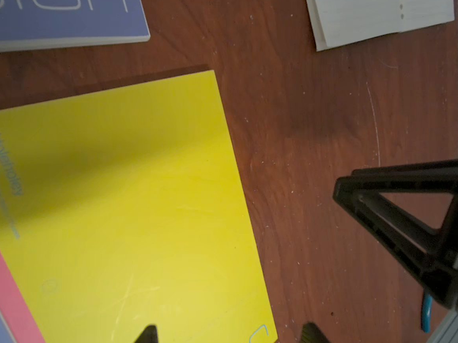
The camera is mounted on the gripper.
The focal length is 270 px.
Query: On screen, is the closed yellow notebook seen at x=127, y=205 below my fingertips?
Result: No.
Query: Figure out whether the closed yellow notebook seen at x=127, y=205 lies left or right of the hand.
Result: Left, judging by the image.
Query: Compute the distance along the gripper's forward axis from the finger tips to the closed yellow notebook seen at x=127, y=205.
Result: Approximately 71 mm.
